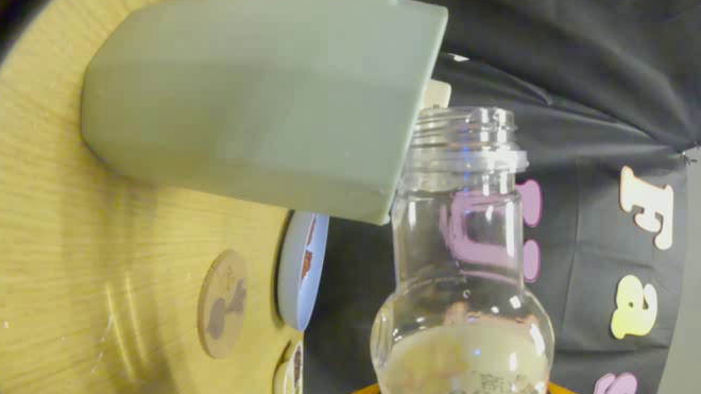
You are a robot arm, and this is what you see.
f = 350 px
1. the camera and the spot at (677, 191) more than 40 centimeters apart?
yes
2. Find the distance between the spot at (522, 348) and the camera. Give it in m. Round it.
0.08 meters
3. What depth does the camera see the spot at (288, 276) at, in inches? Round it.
15 inches
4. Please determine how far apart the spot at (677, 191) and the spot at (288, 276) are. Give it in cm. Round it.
163 centimeters
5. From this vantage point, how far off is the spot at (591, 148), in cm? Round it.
105 centimeters
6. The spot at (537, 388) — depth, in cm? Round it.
8 centimeters
